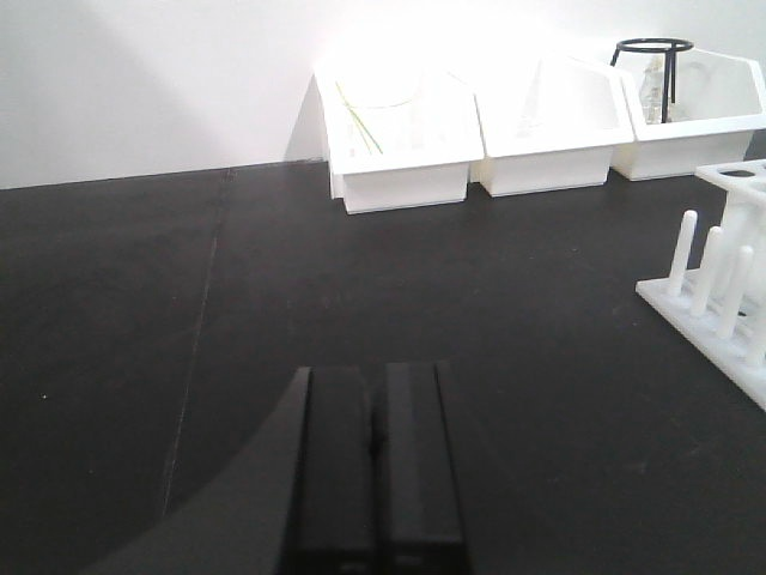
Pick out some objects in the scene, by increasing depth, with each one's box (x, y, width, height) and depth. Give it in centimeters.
- white plastic rack: [636, 159, 130, 251]; 40.2 cm
- black ring stand: [610, 38, 84, 85]; 64.6 cm
- white plastic bin: [612, 49, 154, 131]; 68.2 cm
- clear plastic bottle: [639, 55, 25, 70]; 68.6 cm
- white plastic bin: [315, 66, 169, 147]; 70.3 cm
- white plastic bin: [472, 56, 160, 140]; 76.3 cm

